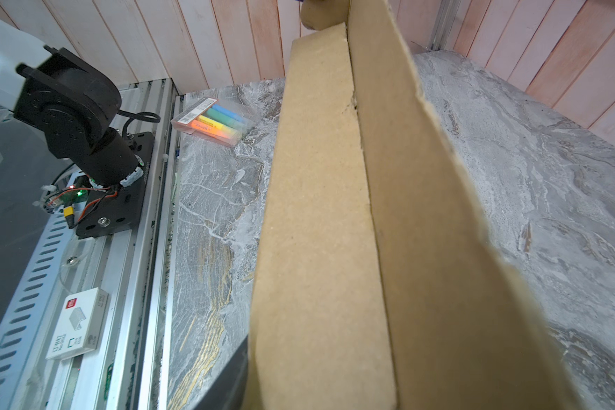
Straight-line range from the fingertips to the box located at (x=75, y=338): 27 cm.
